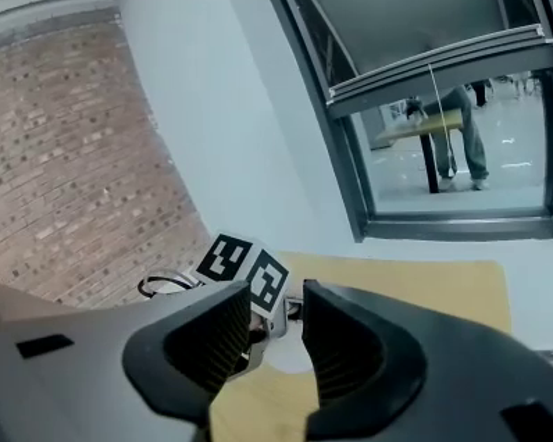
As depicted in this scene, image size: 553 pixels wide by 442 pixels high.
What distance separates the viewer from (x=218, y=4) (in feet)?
1.599

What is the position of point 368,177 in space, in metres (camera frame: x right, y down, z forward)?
(0.500, -0.223, 1.064)

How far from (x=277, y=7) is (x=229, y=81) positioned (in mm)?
386

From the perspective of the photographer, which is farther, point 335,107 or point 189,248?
point 189,248

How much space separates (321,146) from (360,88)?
0.281 meters

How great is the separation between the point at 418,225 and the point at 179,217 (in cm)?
153.6

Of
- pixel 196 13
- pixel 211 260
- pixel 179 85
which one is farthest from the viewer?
pixel 179 85

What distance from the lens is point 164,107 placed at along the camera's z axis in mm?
1120

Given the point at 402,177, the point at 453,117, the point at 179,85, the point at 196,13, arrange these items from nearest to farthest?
the point at 196,13 < the point at 179,85 < the point at 453,117 < the point at 402,177

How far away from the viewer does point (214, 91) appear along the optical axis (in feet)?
2.467

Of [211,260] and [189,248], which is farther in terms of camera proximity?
[189,248]

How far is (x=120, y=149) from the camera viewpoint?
3.877 feet

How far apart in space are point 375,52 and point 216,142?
2.936ft

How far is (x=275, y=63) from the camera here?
622mm

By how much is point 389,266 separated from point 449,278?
4.63 inches

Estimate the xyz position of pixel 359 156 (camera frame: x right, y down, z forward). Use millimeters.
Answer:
(421, -315, 985)

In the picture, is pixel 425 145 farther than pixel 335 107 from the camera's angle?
Yes

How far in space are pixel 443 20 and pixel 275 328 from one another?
1.151m

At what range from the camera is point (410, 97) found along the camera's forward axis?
56.1 centimetres

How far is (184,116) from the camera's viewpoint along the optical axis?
101.3 centimetres

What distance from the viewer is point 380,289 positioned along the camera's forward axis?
0.371 m

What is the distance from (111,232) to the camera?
1220mm

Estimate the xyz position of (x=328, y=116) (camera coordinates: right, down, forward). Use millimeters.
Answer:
(219, -427, 783)
